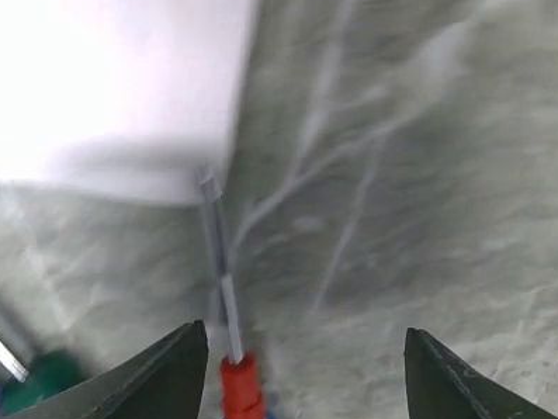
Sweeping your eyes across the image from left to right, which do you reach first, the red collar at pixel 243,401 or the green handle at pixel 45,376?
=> The green handle
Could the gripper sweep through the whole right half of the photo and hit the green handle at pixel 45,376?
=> No
